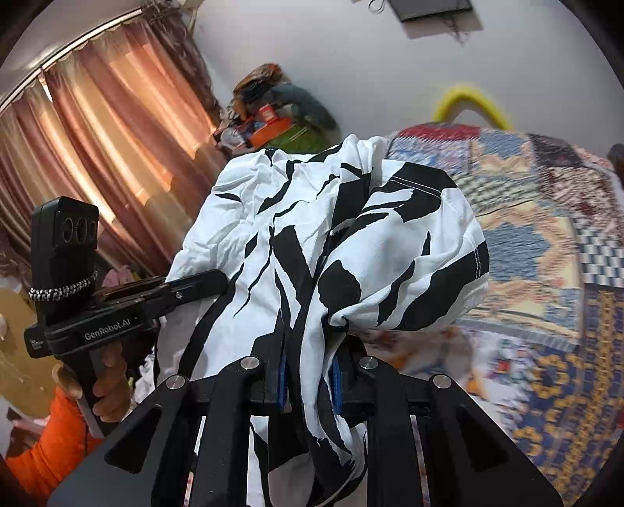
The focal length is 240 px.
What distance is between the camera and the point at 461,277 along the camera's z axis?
0.085 m

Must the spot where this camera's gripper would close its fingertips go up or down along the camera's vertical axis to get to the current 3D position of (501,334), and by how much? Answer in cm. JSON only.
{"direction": "down", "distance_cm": 3.1}

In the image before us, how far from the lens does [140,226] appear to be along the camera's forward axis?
4.333ft

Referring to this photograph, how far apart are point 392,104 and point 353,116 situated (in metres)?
0.292

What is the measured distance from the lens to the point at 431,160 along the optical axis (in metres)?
0.464

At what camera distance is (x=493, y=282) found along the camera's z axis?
197 mm

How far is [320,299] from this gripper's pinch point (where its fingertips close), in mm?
44

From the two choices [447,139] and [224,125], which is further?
[224,125]

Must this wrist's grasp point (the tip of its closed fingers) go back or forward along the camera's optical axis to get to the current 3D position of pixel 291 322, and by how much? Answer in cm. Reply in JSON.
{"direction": "back", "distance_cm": 3.1}

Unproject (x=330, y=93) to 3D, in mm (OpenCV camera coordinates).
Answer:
(175, -1066, 1285)

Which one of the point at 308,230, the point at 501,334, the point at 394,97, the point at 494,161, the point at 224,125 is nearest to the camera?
the point at 308,230

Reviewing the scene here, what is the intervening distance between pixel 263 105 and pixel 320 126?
40.6cm

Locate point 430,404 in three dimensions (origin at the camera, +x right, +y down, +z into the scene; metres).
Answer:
(0.040, 0.046, 0.059)

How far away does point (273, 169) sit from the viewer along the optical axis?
0.181 metres

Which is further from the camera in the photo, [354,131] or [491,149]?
[354,131]

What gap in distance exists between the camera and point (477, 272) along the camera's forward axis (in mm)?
85

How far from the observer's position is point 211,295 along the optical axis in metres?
0.159

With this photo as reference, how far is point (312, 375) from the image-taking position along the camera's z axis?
82mm

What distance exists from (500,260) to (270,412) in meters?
0.286

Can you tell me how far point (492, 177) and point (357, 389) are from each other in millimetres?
500

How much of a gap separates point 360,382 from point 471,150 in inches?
23.62

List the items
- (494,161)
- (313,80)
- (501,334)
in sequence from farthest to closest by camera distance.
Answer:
1. (313,80)
2. (494,161)
3. (501,334)

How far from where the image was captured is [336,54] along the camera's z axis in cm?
102.6

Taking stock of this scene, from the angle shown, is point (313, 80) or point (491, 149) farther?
point (313, 80)

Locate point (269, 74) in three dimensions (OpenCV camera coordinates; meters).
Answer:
(-0.222, -1.203, 1.226)

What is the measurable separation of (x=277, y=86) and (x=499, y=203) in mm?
1446

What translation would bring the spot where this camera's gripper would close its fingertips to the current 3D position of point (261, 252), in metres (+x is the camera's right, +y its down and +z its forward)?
(-0.028, -0.040, 0.025)
